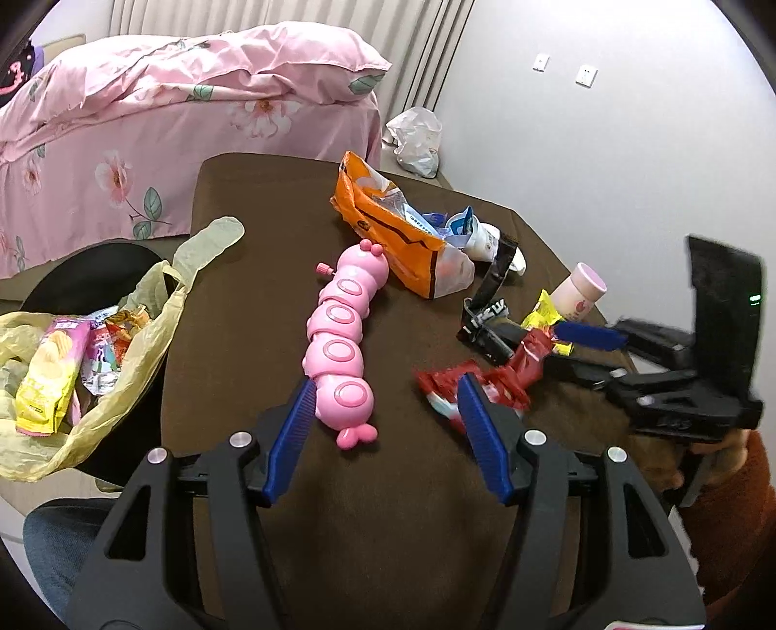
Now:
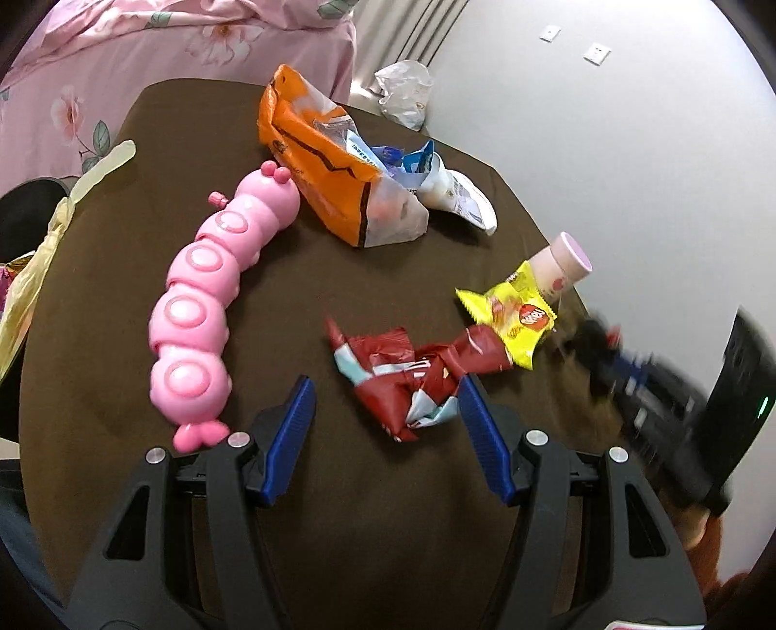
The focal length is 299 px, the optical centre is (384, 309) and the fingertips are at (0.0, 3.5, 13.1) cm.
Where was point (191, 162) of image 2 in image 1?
[283, 235]
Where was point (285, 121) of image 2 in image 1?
[363, 203]
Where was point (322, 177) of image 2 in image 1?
[400, 248]
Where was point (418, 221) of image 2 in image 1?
[470, 274]
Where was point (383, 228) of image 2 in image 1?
[446, 283]
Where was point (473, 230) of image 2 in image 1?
[508, 273]
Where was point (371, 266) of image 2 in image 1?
[440, 312]
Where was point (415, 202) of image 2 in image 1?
[467, 260]
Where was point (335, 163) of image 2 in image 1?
[410, 237]
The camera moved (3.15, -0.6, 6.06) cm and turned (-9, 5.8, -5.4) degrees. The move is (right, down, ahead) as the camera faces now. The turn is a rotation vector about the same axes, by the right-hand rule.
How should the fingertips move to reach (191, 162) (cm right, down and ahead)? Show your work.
Same point in image 1: (283, 235)
Lens distortion: too large to triangulate
Estimated depth ≈ 15.4 cm
Right of the camera ≈ -13.2 cm
Down from the camera ≈ -10.0 cm
Offset = (right, down, depth) - fingertips = (-13.2, -10.0, 15.4) - (0.0, 3.5, 13.1) = (-13.2, -13.5, 2.3) cm
Between the fingers? no
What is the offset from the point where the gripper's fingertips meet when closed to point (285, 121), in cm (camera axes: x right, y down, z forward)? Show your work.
Same point in image 1: (363, 203)
Lens distortion: too large to triangulate
Estimated depth ≈ 14.6 cm
Right of the camera ≈ -5.9 cm
Down from the camera ≈ -11.3 cm
Offset = (right, down, depth) - fingertips = (-5.9, -11.3, 14.6) - (0.0, 3.5, 13.1) = (-5.9, -14.8, 1.5) cm
Between the fingers? no
